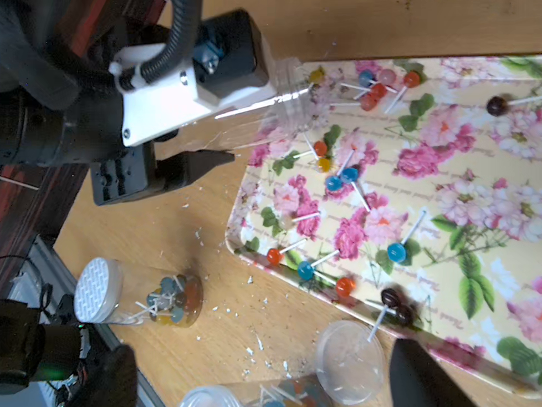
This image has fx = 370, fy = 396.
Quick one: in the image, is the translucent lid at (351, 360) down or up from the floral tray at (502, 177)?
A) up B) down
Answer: B
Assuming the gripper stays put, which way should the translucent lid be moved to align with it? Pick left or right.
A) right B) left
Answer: B
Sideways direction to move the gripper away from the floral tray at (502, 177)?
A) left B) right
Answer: A
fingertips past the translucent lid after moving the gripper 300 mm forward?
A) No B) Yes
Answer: B
